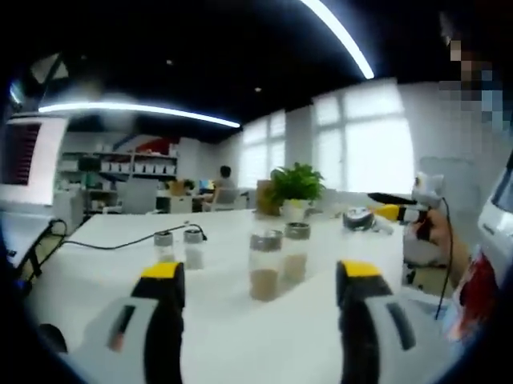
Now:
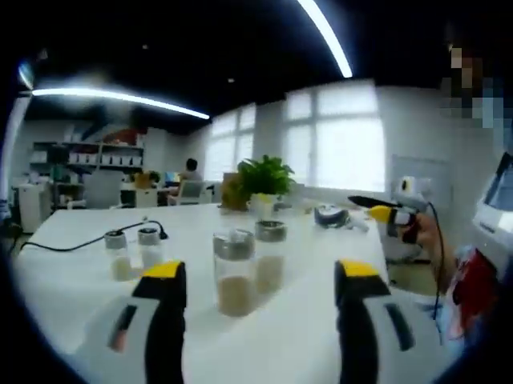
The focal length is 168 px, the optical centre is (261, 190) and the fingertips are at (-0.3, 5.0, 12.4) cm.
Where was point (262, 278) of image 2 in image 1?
[288, 272]
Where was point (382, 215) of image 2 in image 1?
[391, 213]
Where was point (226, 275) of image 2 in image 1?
[258, 268]
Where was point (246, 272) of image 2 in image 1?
[275, 263]
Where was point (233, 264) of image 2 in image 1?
[265, 259]
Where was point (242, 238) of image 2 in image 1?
[274, 235]
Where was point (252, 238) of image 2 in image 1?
[281, 236]
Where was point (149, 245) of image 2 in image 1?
[193, 243]
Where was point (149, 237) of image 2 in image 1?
[194, 236]
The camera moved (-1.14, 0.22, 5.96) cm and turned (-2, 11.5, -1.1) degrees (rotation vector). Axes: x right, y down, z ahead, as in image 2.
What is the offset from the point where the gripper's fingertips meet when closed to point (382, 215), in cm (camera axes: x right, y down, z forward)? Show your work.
Same point in image 1: (391, 213)
Lens distortion: too large to triangulate
Depth by eye ~ 23.5 cm
Right of the camera ~ 21.2 cm
Down from the camera ~ 4.4 cm
From the fingertips = (right, down, depth) - fingertips = (21.2, 4.4, 23.5) - (-0.3, 5.0, 12.4) = (21.5, -0.6, 11.1) cm
Would the fingertips close on that exact spot? no
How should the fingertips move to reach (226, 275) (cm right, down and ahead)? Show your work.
Same point in image 1: (258, 268)
Lens distortion: too large to triangulate
Depth by eye ~ 19.2 cm
Right of the camera ~ -4.5 cm
Down from the camera ~ 11.0 cm
From the fingertips = (right, down, depth) - fingertips = (-4.5, 11.0, 19.2) - (-0.3, 5.0, 12.4) = (-4.2, 6.0, 6.8) cm
Would the fingertips close on that exact spot? no
